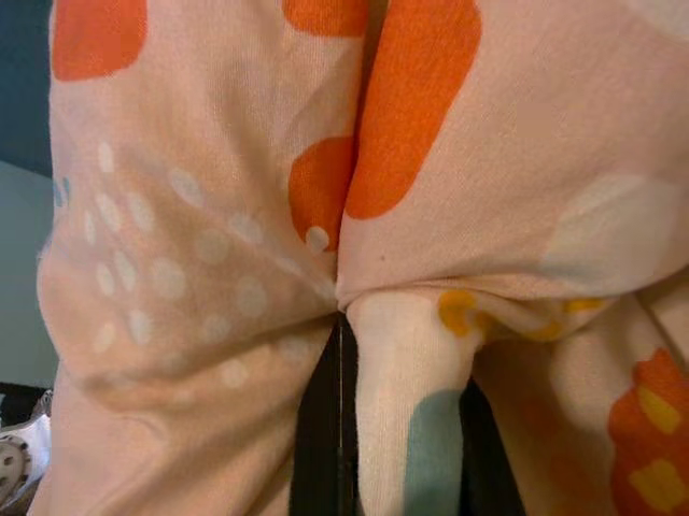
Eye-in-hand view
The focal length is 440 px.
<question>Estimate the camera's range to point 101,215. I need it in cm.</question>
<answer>7.8</answer>
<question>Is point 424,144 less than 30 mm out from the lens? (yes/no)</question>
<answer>No</answer>
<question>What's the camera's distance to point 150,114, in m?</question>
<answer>0.070</answer>
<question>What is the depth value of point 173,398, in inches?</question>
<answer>3.3</answer>
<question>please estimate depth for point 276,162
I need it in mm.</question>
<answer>76</answer>
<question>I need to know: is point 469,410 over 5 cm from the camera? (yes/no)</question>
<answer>Yes</answer>
